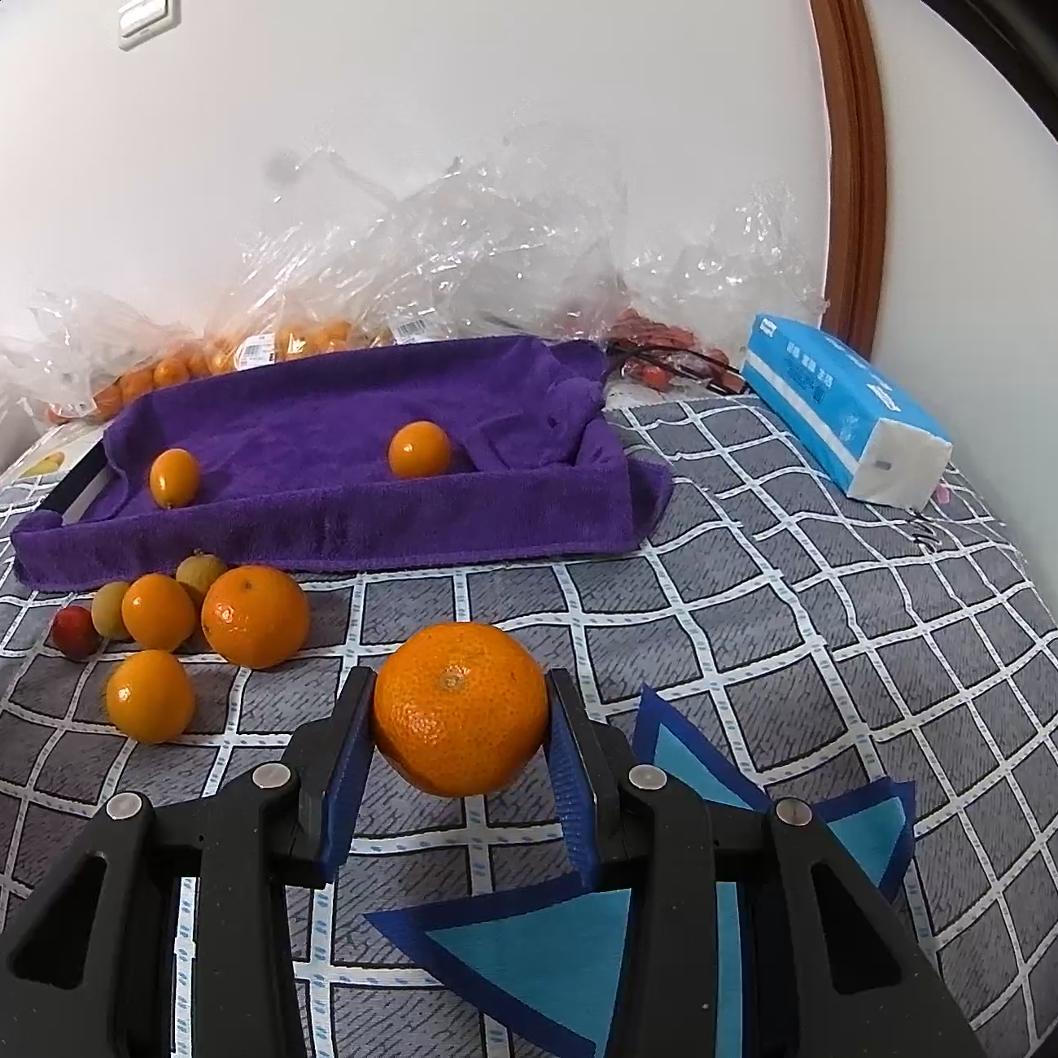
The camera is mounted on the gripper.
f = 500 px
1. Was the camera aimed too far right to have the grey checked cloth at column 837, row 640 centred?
no
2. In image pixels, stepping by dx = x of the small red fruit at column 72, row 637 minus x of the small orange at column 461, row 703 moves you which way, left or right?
left
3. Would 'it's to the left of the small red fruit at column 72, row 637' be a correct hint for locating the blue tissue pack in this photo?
no
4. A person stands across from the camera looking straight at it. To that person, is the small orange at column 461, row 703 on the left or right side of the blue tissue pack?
right
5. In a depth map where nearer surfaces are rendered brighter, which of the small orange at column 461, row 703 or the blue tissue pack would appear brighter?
the small orange
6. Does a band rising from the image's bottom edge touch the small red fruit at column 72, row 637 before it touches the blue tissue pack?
yes
